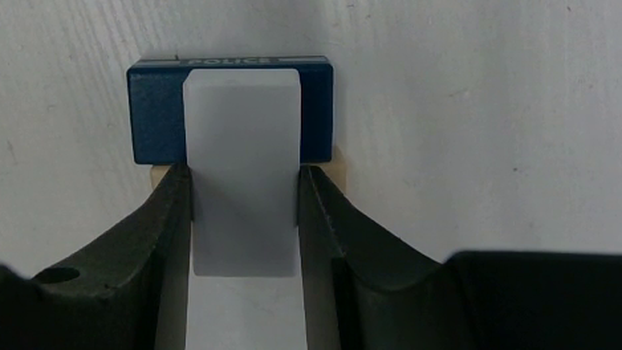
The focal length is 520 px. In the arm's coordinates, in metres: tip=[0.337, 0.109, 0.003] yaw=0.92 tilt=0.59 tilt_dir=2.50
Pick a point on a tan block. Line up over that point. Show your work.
Tan block: at (340, 168)
Where the gripper would land: (250, 163)
Offset right in the picture ≈ 0.026 m
Offset up in the picture ≈ -0.005 m
Picture right, in the arm's axes = (cos(yaw), sin(yaw)) = (cos(0.92), sin(0.92)) = (0.606, 0.796)
Picture up, in the arm's axes = (-sin(yaw), cos(yaw)) = (-0.796, 0.606)
Move = offset right × picture right + offset up × picture up = 0.026 × (0.606, 0.796) + (-0.005) × (-0.796, 0.606) = (0.020, 0.018) m
Target = tip + move = (0.337, 0.109) + (0.020, 0.018) = (0.357, 0.127) m
Length of the move = √(0.020² + 0.018²) = 0.027 m
Lined up before moving (within 0.02 m)? 0.027 ≥ 0.02, so no
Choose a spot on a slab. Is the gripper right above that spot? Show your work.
Slab: at (243, 132)
Where the gripper would land: (250, 163)
Offset right in the picture ≈ -0.002 m
Offset up in the picture ≈ 0.012 m
Picture right, in the arm's axes = (cos(yaw), sin(yaw)) = (cos(0.92), sin(0.92)) = (0.606, 0.796)
Picture up, in the arm's axes = (-sin(yaw), cos(yaw)) = (-0.796, 0.606)
Move = offset right × picture right + offset up × picture up = -0.002 × (0.606, 0.796) + 0.012 × (-0.796, 0.606) = (-0.011, 0.006) m
Target = tip + move = (0.337, 0.109) + (-0.011, 0.006) = (0.326, 0.115) m
Length of the move = √((-0.011)² + 0.006²) = 0.013 m
Lined up (within 0.02 m)? 0.013 < 0.02, so yes
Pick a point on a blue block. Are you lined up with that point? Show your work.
Blue block: at (159, 113)
Where the gripper would land: (250, 163)
Offset right in the picture ≈ -0.026 m
Offset up in the picture ≈ 0.014 m
Picture right, in the arm's axes = (cos(yaw), sin(yaw)) = (cos(0.92), sin(0.92)) = (0.606, 0.796)
Picture up, in the arm's axes = (-sin(yaw), cos(yaw)) = (-0.796, 0.606)
Move = offset right × picture right + offset up × picture up = -0.026 × (0.606, 0.796) + 0.014 × (-0.796, 0.606) = (-0.027, -0.012) m
Target = tip + move = (0.337, 0.109) + (-0.027, -0.012) = (0.310, 0.097) m
Length of the move = √((-0.027)² + (-0.012)²) = 0.030 m
Lined up (within 0.02 m)? 0.030 ≥ 0.02, so no
